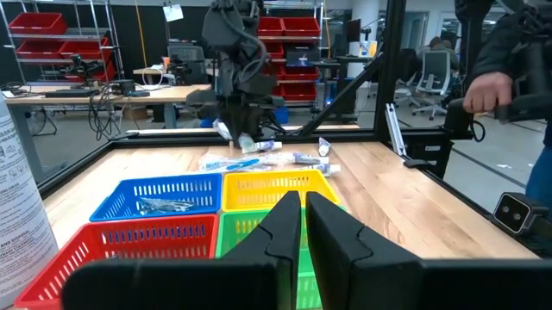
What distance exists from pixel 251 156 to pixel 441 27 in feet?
14.345

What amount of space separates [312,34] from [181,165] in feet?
13.227

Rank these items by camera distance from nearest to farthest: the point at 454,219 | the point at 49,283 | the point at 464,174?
1. the point at 49,283
2. the point at 454,219
3. the point at 464,174

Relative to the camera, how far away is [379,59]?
28.04 inches

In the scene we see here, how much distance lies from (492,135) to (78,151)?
5.261 m

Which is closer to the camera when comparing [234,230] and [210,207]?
[234,230]

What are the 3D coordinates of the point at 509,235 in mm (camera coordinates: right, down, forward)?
(320, 107, 383)

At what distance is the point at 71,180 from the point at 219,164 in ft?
0.968

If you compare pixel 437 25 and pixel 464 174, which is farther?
pixel 437 25

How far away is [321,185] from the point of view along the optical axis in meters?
0.420

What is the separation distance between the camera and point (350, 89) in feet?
2.443

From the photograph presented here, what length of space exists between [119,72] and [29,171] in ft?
14.440

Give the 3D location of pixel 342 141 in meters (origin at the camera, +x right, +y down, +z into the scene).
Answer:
(0.178, -0.046, 0.770)

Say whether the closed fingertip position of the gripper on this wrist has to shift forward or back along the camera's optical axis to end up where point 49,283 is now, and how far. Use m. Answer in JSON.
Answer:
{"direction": "forward", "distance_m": 0.139}

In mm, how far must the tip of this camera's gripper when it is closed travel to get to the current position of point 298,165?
500

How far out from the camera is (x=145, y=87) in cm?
226.7

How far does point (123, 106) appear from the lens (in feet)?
6.436

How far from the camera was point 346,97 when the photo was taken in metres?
0.752

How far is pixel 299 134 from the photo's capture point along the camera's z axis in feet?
2.474

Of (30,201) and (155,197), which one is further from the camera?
(155,197)

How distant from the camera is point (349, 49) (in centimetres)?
368.3

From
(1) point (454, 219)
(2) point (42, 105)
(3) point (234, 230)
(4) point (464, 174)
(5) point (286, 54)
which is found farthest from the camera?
(5) point (286, 54)

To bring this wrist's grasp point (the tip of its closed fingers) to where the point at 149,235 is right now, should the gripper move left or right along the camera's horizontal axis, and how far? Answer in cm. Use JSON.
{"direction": "left", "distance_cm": 15.9}

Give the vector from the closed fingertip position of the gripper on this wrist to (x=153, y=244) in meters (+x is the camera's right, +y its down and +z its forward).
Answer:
(-0.155, 0.081, 0.215)

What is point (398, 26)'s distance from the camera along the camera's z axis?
26.53 inches

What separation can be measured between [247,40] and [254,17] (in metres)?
0.076

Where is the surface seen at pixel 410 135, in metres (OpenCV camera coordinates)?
(0.372, -0.064, 0.781)
